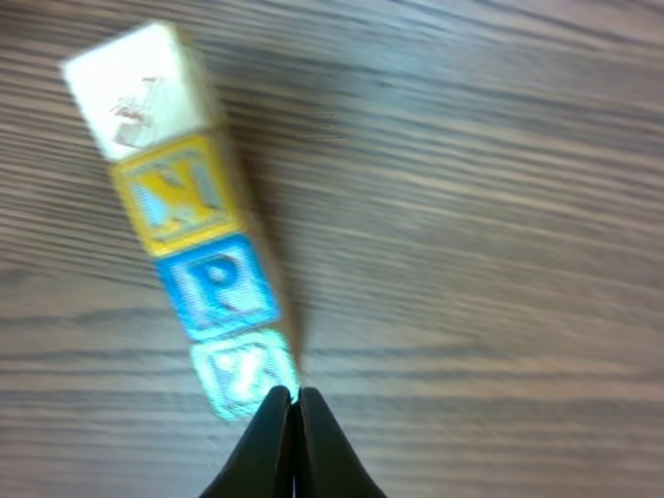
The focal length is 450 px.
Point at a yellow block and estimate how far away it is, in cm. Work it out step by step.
Position in the image: (172, 181)
Endpoints: (127, 212), (227, 179)
Size in pixels = sqrt((227 - 127)^2 + (212 - 179)^2) = 105 px
True size ≈ 3.1 cm
Depth = focal length * true size / size in pixels = 450 * 3.1 / 105 = 13.3 cm
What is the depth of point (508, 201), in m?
0.16
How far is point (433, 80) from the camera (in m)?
0.15
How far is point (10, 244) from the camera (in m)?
0.17
